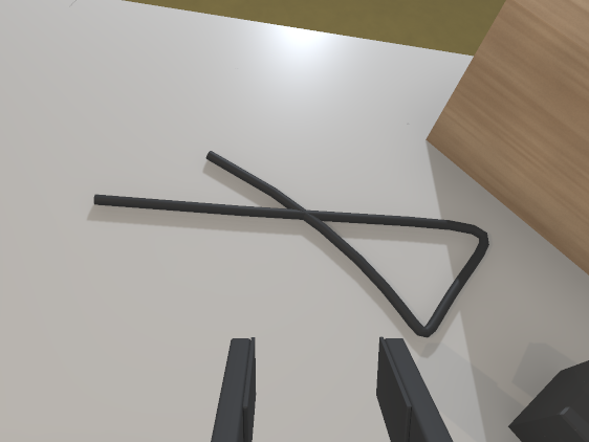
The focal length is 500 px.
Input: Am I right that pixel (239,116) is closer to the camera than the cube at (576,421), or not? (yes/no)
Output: No.
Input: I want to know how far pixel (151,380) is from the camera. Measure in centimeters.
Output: I'd say 21.1 cm.
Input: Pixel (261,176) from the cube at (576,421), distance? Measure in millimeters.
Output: Around 176 mm.
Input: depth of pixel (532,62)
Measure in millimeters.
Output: Estimated at 219 mm.
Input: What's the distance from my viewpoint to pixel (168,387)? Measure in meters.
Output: About 0.211 m from the camera.
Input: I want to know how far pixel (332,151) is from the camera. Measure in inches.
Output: About 11.1 in.
